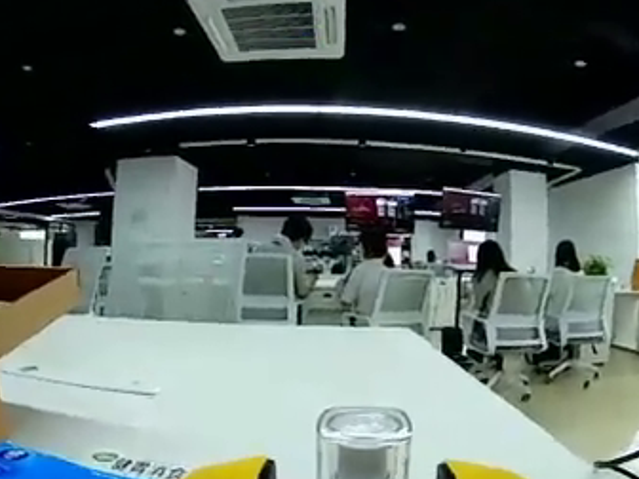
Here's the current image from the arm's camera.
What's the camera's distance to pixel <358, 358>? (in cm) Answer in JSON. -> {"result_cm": 69.3}
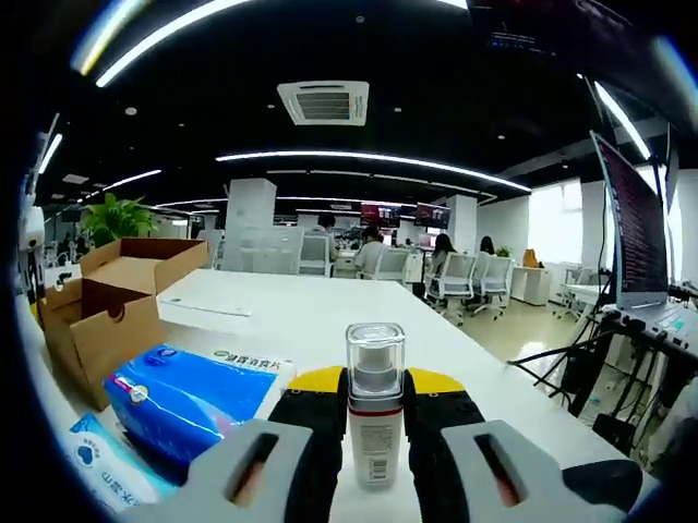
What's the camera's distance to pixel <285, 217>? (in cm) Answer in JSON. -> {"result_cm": 467.9}
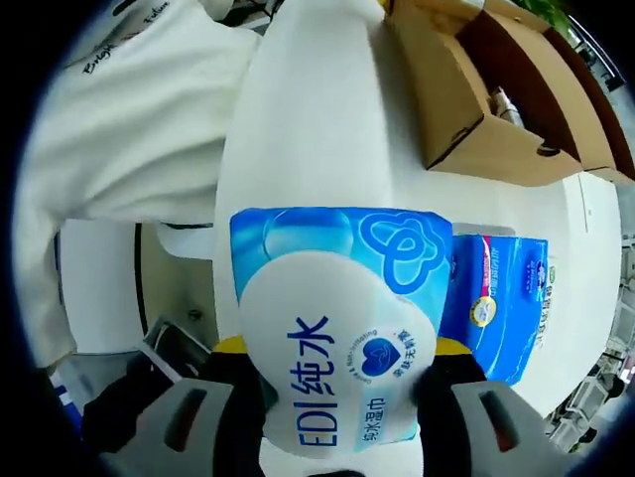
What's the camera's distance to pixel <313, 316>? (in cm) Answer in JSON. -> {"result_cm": 6.3}
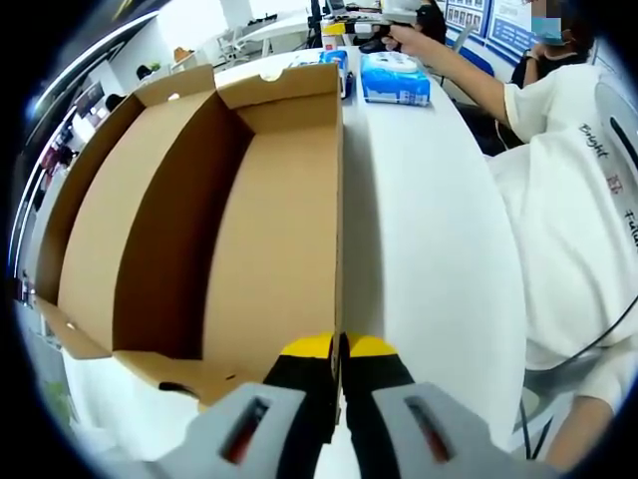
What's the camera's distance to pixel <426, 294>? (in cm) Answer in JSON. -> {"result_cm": 15.4}
